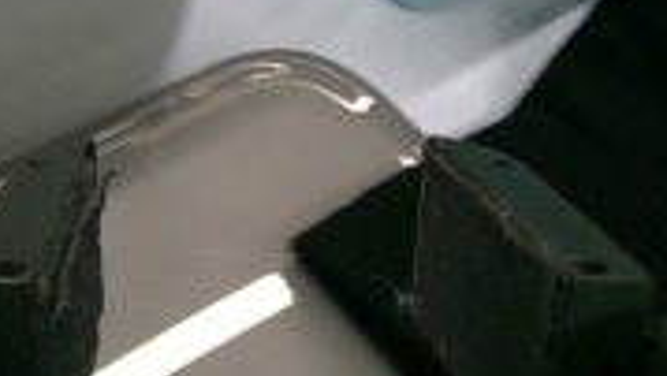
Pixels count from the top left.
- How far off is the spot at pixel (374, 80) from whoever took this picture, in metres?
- about 0.258 metres
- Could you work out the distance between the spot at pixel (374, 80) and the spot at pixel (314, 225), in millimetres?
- about 68 millimetres
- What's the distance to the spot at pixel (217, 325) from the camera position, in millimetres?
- about 196 millimetres
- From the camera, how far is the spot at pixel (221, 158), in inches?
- about 8.8 inches
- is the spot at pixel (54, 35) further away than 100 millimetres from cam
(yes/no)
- yes
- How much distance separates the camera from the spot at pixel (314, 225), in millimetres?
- about 208 millimetres
